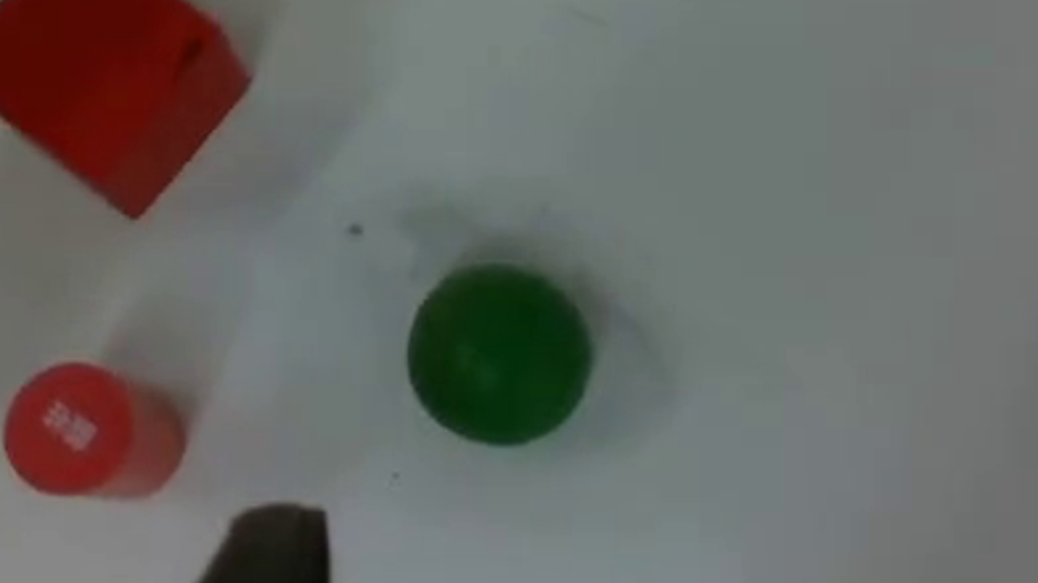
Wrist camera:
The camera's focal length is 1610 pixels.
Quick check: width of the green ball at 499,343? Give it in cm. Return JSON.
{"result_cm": 4}

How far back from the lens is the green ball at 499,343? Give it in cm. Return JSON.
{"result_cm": 37}

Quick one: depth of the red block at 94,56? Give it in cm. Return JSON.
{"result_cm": 39}

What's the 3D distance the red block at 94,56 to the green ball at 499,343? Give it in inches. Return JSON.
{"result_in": 5}

